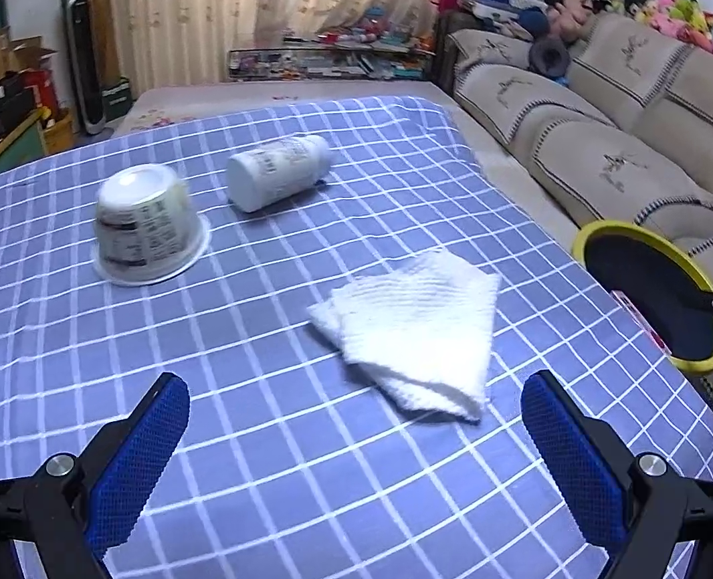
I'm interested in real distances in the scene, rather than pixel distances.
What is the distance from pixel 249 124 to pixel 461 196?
8.61 inches

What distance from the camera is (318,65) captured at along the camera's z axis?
7.244ft

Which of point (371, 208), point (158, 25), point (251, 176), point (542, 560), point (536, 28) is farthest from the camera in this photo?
point (158, 25)

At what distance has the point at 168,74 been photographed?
224.1 centimetres

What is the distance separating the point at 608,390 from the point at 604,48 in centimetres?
218.2

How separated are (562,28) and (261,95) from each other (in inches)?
69.01

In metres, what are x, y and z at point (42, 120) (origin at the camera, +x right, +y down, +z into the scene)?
(-1.580, -0.821, 1.490)

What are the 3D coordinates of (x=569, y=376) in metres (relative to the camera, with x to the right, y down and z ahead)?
(0.130, 0.054, 0.224)

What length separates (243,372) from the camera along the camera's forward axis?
21.1 cm

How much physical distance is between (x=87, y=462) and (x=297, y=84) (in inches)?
93.08

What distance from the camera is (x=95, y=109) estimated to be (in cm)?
181.7

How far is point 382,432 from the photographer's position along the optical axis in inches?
7.63

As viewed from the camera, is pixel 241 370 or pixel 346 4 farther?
pixel 346 4

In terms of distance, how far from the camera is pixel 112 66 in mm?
1972

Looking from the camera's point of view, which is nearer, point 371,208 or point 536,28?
point 371,208

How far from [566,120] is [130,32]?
2.559m

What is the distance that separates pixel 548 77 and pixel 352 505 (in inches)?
90.46

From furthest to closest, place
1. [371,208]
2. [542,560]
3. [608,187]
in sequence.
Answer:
[608,187] > [371,208] > [542,560]

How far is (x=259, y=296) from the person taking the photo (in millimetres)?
248

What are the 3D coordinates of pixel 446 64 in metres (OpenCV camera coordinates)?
(0.537, -1.316, 2.128)

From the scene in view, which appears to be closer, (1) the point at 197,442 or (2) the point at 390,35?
(1) the point at 197,442

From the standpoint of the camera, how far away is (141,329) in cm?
22.0

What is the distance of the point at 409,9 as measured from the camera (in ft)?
7.582
